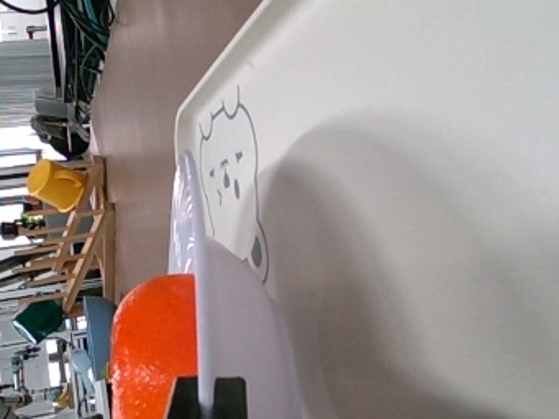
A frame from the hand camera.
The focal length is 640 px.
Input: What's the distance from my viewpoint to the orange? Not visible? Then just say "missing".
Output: 20.3 cm from the camera.
